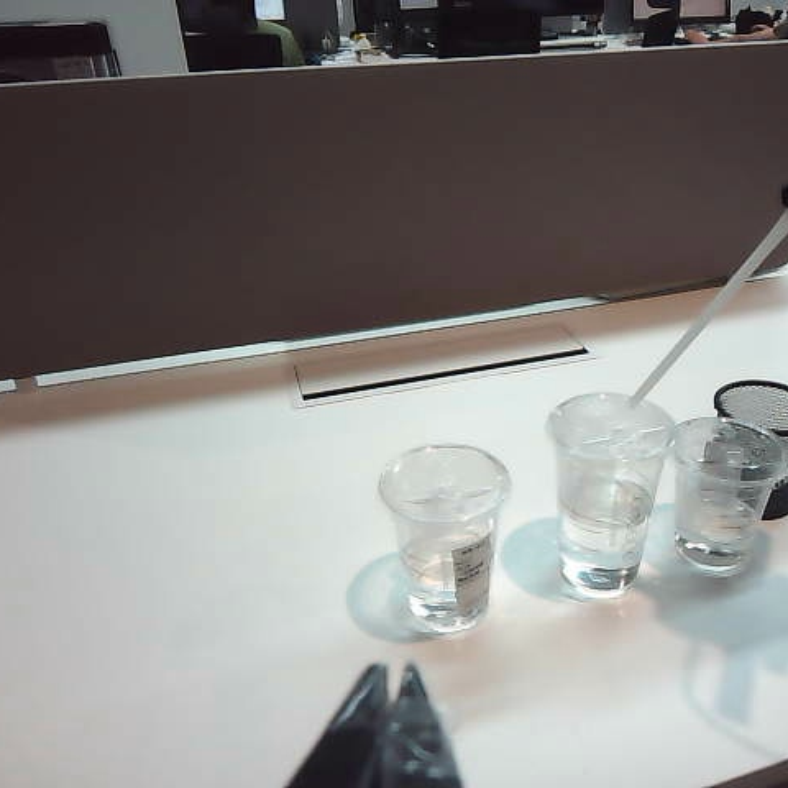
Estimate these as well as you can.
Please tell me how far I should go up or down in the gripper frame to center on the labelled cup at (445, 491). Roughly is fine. 24 cm down.
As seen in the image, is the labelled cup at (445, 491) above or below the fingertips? Above.
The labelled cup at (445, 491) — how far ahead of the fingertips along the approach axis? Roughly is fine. ~37 cm.
